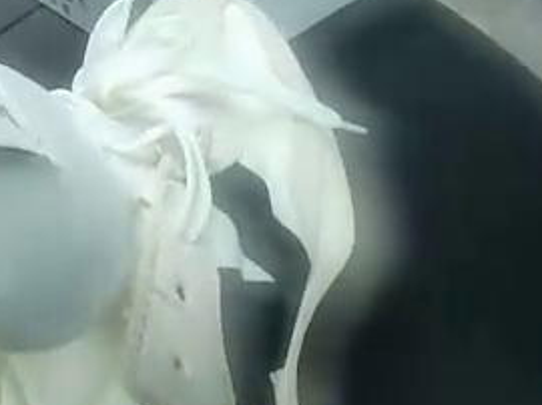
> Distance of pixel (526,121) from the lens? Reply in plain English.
Pixel (526,121) has a depth from the camera of 0.360 m.
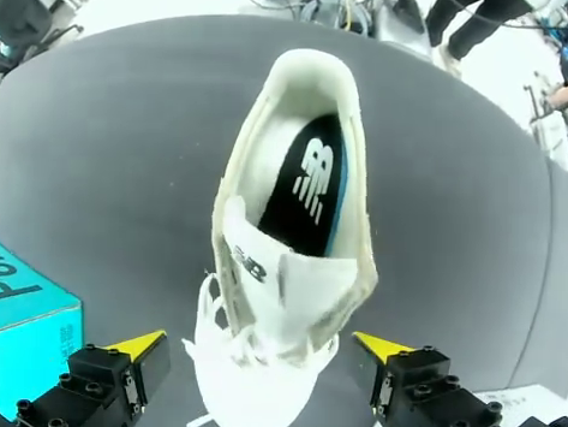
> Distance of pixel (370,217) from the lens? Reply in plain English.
Pixel (370,217) has a depth from the camera of 0.219 m.
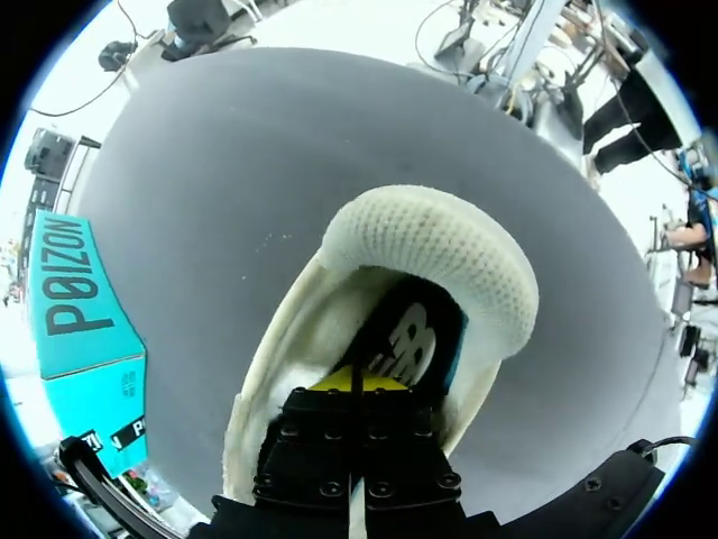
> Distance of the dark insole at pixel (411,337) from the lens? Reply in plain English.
The dark insole at pixel (411,337) has a depth from the camera of 0.124 m.
